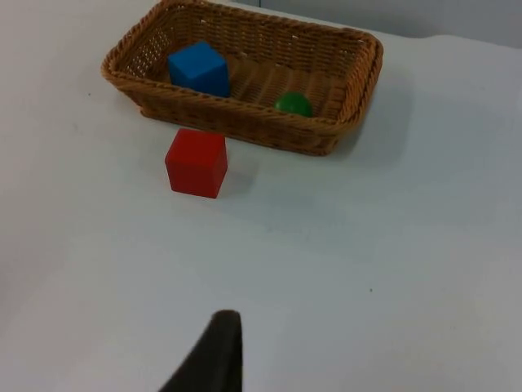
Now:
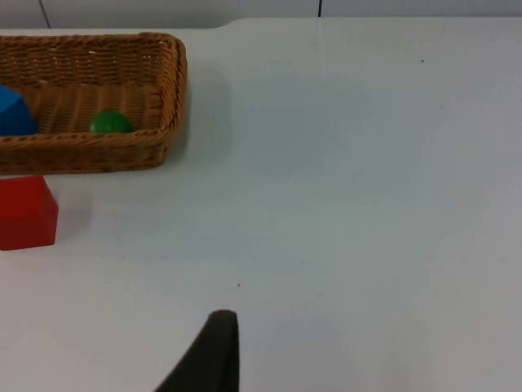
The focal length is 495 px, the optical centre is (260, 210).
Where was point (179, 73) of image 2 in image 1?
[371, 72]
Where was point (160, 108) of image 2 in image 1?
[341, 102]
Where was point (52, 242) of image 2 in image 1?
[214, 197]
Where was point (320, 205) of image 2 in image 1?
[478, 240]
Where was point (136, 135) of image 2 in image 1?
[316, 121]
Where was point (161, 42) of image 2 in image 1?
[360, 41]
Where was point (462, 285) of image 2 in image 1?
out of view
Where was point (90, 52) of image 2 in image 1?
[293, 36]
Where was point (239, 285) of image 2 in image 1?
[371, 290]
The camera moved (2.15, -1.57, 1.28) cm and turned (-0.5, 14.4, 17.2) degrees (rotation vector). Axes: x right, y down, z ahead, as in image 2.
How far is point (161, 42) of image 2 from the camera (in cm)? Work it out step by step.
In image 1: (360, 41)
Lens distortion: small
Without the rotation = (360, 41) rotated by (0.5, -14.4, -17.2) degrees = (181, 34)
Disparity in x = 181 − 161 = 20 px
Pixels from centre = 181 − 260 = -79 px
Depth = (focal length × move right − pixels from centre × move ahead) ÷ disparity = (495 × 2.15 − (-79) × 1.28) ÷ 20 = (1064.25 − (-101.12)) ÷ 20 = 1165.37 ÷ 20 = 58.3 cm
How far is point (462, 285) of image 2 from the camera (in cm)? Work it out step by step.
In image 1: out of view, so can't triangulate
Estimated depth ≈ 45.7 cm
